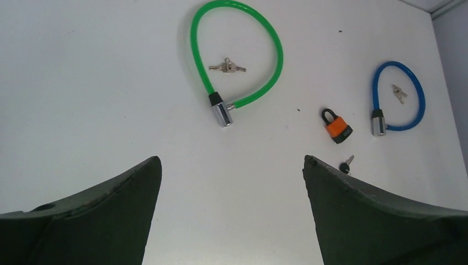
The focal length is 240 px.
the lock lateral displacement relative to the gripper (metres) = 0.210 to the right
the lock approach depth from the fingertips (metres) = 0.227
